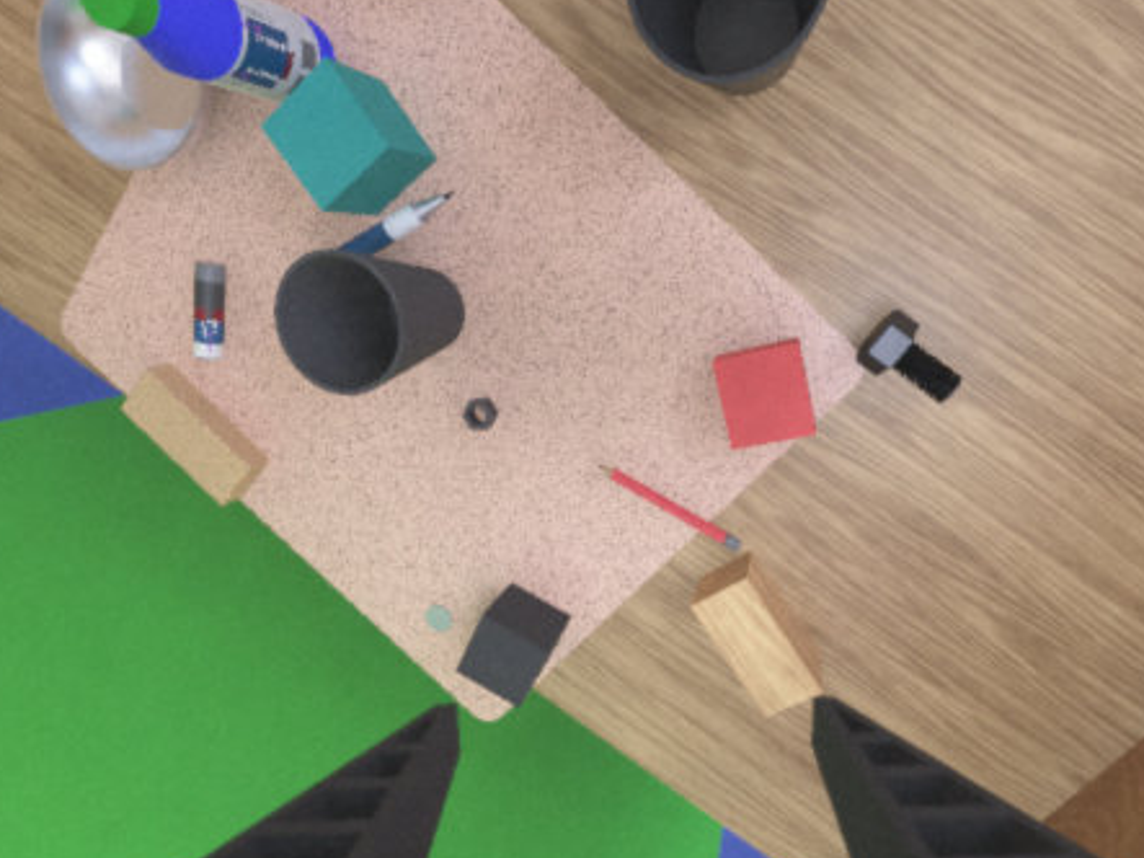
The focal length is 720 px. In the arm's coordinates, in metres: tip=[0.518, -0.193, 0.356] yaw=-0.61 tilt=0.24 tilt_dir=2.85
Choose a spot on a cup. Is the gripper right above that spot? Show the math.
Cup: at (726, 19)
Where the gripper would land: (742, 426)
Gap right in the picture ≈ -0.017 m
Gap up in the picture ≈ 0.218 m
Picture right, in the arm's axes = (cos(yaw), sin(yaw)) = (cos(-0.61), sin(-0.61)) = (0.820, -0.573)
Picture up, in the arm's axes = (-sin(yaw), cos(yaw)) = (0.573, 0.820)
Move = gap right · picture right + gap up · picture up = -0.017 · (0.820, -0.573) + 0.218 · (0.573, 0.820) = (0.111, 0.189) m
New position = tip + move = (0.518, -0.193) + (0.111, 0.189) = (0.629, -0.004) m
Distance to move = √(0.111² + 0.189²) = 0.219 m
Lined up (within 0.02 m)? 0.219 ≥ 0.02, so no
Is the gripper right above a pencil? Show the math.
Pencil: at (672, 507)
Where the gripper would land: (742, 426)
Gap right in the picture ≈ -0.045 m
Gap up in the picture ≈ -0.061 m
Picture right, in the arm's axes = (cos(yaw), sin(yaw)) = (cos(-0.61), sin(-0.61)) = (0.820, -0.573)
Picture up, in the arm's axes = (-sin(yaw), cos(yaw)) = (0.573, 0.820)
Move = gap right · picture right + gap up · picture up = -0.045 · (0.820, -0.573) + (-0.061) · (0.573, 0.820) = (-0.072, -0.024) m
New position = tip + move = (0.518, -0.193) + (-0.072, -0.024) = (0.446, -0.217) m
Distance to move = √((-0.072)² + (-0.024)²) = 0.076 m
Lined up (within 0.02 m)? 0.076 ≥ 0.02, so no
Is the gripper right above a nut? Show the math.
Nut: at (489, 414)
Where the gripper would land: (742, 426)
Gap right in the picture ≈ -0.166 m
Gap up in the picture ≈ -0.003 m
Picture right, in the arm's axes = (cos(yaw), sin(yaw)) = (cos(-0.61), sin(-0.61)) = (0.820, -0.573)
Picture up, in the arm's axes = (-sin(yaw), cos(yaw)) = (0.573, 0.820)
Move = gap right · picture right + gap up · picture up = -0.166 · (0.820, -0.573) + (-0.003) · (0.573, 0.820) = (-0.138, 0.093) m
New position = tip + move = (0.518, -0.193) + (-0.138, 0.093) = (0.380, -0.100) m
Distance to move = √((-0.138)² + 0.093²) = 0.166 m
Lined up (within 0.02 m)? 0.166 ≥ 0.02, so no
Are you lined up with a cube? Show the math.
Cube: at (512, 644)
Where the gripper would land: (742, 426)
Gap right in the picture ≈ -0.143 m
Gap up in the picture ≈ -0.146 m
Picture right, in the arm's axes = (cos(yaw), sin(yaw)) = (cos(-0.61), sin(-0.61)) = (0.820, -0.573)
Picture up, in the arm's axes = (-sin(yaw), cos(yaw)) = (0.573, 0.820)
Move = gap right · picture right + gap up · picture up = -0.143 · (0.820, -0.573) + (-0.146) · (0.573, 0.820) = (-0.201, -0.038) m
New position = tip + move = (0.518, -0.193) + (-0.201, -0.038) = (0.317, -0.231) m
Distance to move = √((-0.201)² + (-0.038)²) = 0.205 m
Lined up (within 0.02 m)? 0.205 ≥ 0.02, so no
